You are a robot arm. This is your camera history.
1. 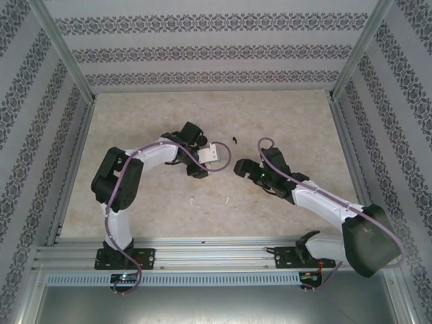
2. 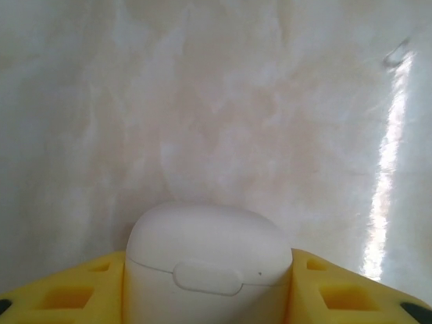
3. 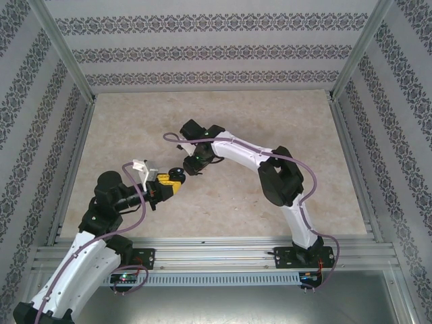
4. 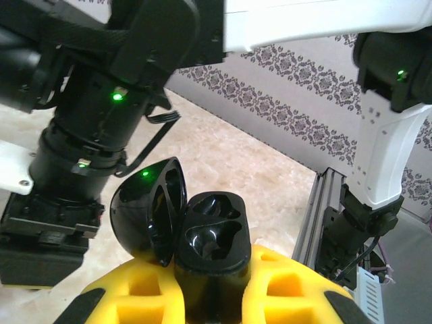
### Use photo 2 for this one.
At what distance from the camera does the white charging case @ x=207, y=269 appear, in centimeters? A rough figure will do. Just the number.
7

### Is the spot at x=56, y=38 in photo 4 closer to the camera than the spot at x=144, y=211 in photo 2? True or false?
False

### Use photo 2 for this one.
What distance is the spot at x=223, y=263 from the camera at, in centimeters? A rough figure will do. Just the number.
7

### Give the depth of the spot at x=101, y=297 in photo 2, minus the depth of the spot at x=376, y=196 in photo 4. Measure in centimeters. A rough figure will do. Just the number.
-32

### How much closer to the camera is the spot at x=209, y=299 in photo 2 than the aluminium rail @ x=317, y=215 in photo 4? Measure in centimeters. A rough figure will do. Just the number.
50

